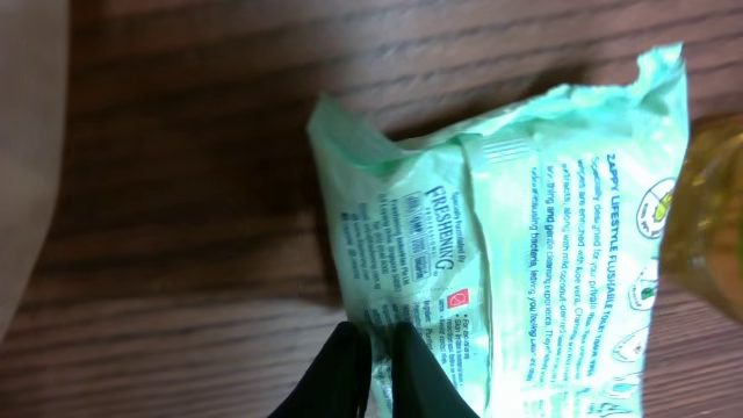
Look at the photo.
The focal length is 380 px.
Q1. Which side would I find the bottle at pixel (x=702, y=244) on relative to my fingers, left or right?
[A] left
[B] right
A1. B

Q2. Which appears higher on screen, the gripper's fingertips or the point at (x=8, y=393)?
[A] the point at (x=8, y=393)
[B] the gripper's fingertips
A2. B

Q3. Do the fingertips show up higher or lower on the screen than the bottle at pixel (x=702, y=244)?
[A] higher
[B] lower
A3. B

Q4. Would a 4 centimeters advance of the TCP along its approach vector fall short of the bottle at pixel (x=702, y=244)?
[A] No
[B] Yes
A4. A

